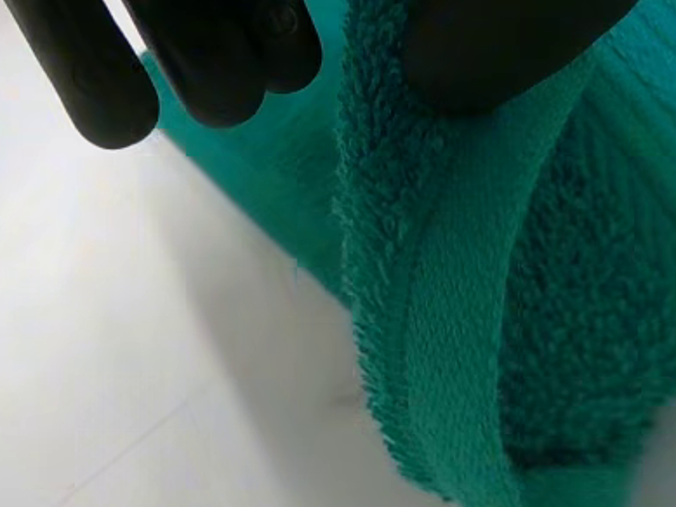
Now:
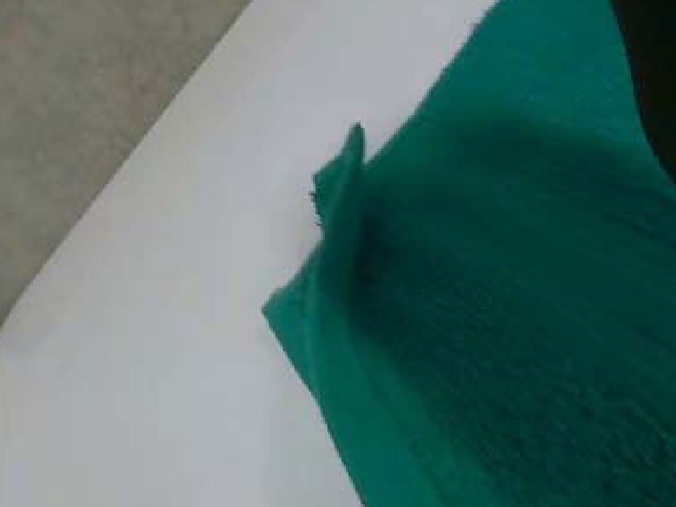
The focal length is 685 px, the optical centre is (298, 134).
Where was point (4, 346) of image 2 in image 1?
out of view
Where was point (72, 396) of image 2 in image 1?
out of view
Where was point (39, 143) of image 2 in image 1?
out of view
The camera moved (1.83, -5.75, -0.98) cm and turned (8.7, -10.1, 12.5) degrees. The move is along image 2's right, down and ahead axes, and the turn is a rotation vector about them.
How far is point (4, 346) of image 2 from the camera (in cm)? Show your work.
Same point in image 1: out of view, so can't triangulate
Depth ≈ 62.3 cm
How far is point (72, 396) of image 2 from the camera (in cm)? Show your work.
Same point in image 1: out of view, so can't triangulate
Depth ≈ 43.7 cm
